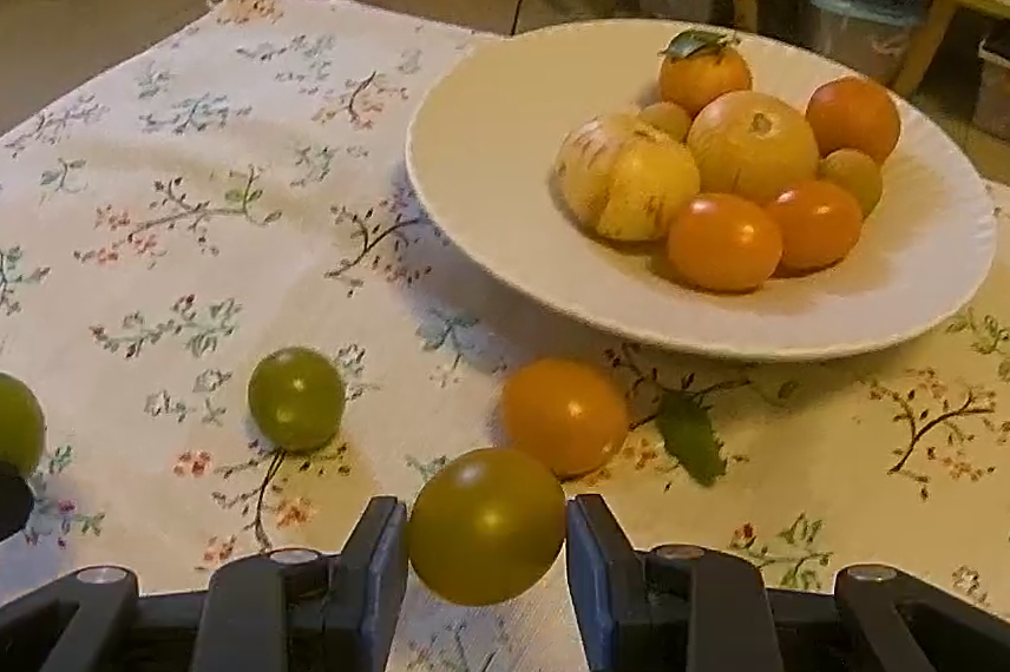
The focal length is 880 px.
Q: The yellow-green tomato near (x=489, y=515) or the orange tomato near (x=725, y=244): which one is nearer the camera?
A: the yellow-green tomato
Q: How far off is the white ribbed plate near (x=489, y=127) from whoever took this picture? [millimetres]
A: 322 millimetres
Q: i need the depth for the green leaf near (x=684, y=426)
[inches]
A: 10.1 inches
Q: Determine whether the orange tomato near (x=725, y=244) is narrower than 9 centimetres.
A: yep
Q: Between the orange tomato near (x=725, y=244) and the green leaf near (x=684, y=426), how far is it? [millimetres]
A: 60 millimetres
